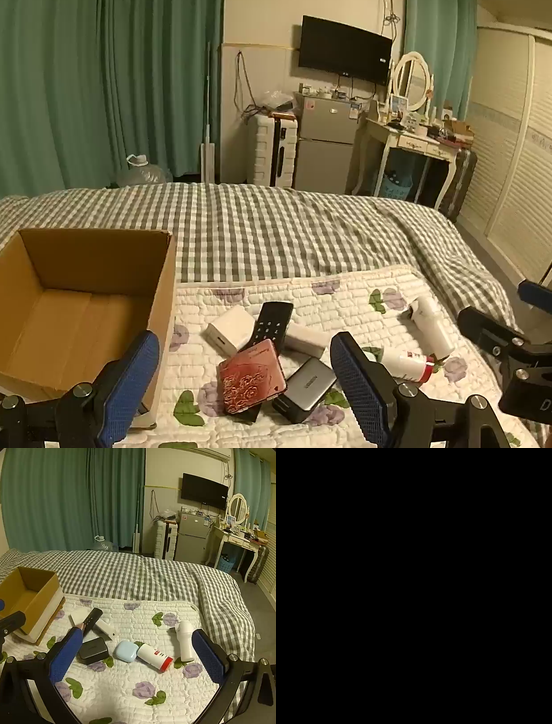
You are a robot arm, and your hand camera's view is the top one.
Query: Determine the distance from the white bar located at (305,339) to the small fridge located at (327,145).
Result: 1695 mm.
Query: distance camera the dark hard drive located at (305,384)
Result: 248 mm.
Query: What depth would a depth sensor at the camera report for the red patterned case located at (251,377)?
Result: 251 mm.
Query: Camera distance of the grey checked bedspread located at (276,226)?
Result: 468 mm.
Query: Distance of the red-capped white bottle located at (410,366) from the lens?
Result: 280 mm.
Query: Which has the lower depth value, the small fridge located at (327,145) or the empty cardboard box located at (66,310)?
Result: The empty cardboard box.
